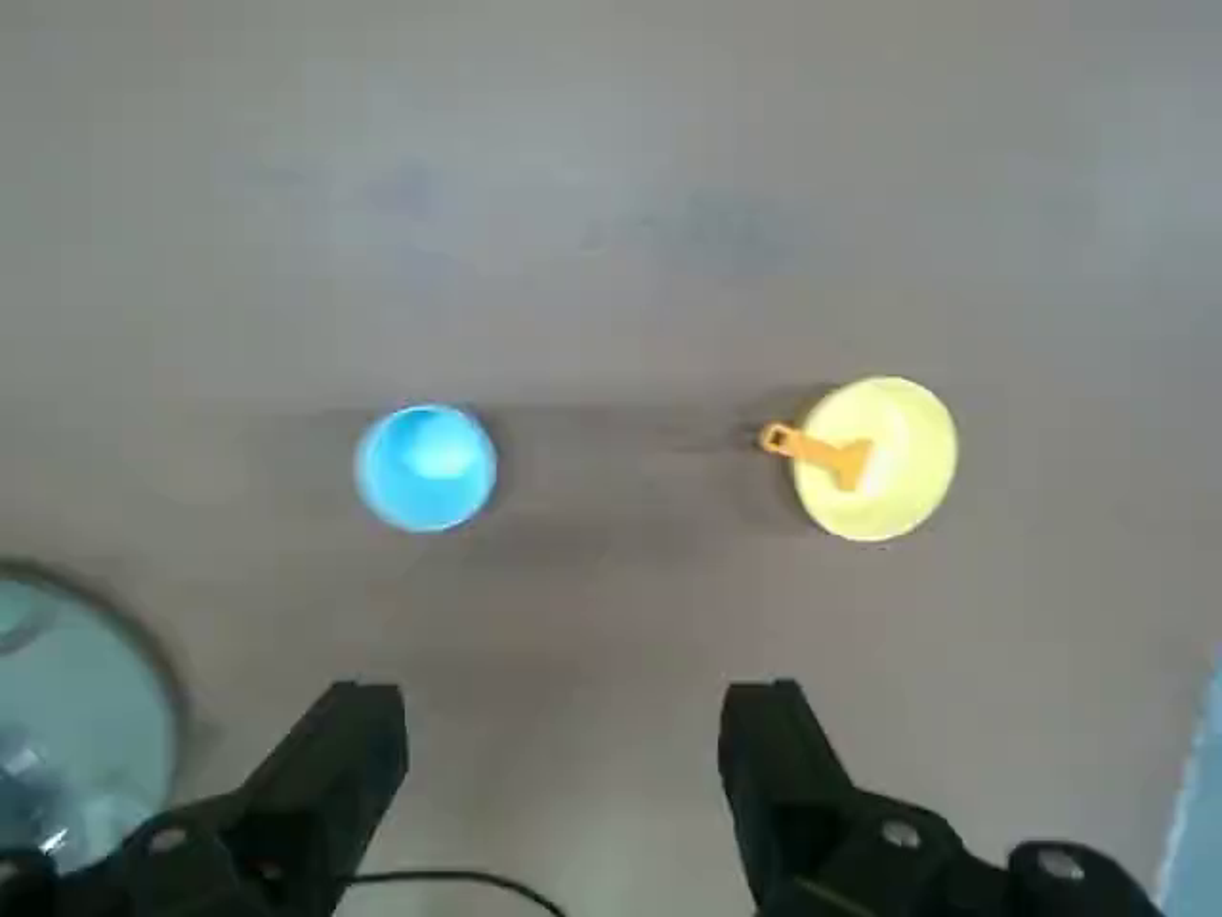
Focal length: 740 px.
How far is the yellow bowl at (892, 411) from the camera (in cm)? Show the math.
Real span ≈ 11.9 cm
Edge pixels: (874, 379), (874, 541)
Span in the image = 541 - 379 = 162 px
Depth = focal length * real span / span in the image = 740 * 11.9 / 162 = 54.4 cm
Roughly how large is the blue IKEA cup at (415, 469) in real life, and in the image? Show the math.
Real span ≈ 8.4 cm
Edge pixels: (356, 469), (495, 469)
Span in the image = 495 - 356 = 139 px
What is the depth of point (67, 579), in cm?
50.8
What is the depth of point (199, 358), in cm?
48.4
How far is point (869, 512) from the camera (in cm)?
56.1
